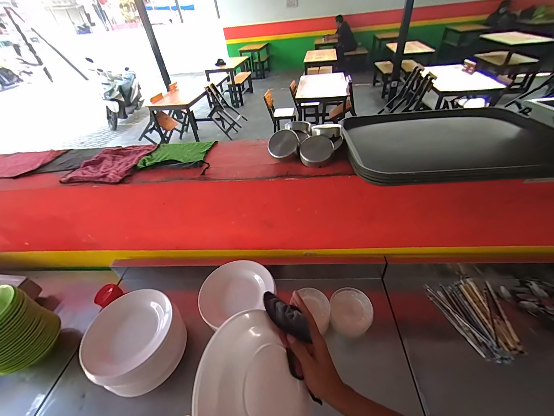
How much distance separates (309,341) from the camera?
1.328 feet

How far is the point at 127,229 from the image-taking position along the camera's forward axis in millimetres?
860

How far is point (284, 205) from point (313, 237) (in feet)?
0.60

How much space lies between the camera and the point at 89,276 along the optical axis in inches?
43.14

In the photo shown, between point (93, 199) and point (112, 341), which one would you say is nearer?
point (112, 341)

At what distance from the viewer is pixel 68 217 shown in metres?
0.84

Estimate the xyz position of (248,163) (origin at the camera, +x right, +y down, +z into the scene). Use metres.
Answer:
(-0.091, -0.141, 0.769)

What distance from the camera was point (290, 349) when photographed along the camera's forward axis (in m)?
0.40

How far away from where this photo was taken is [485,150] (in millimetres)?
776

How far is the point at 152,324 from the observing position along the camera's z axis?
661 millimetres

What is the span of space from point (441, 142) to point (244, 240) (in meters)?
0.86

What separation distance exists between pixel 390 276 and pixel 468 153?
1.709ft

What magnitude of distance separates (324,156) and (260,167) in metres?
0.20

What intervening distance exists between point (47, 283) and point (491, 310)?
65.49 inches

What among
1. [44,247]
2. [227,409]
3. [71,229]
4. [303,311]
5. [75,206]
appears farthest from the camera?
[44,247]

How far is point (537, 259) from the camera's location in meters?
0.81

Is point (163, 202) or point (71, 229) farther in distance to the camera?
point (71, 229)

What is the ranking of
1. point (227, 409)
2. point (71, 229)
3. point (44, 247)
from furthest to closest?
point (44, 247) > point (71, 229) > point (227, 409)

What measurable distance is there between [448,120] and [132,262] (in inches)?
50.82

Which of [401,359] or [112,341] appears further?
[401,359]

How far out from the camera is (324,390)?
380 mm

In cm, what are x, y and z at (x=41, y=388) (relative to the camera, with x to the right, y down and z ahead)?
(-74.1, 56.6, 75.5)

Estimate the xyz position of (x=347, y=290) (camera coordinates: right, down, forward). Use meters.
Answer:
(0.220, 0.257, 0.750)
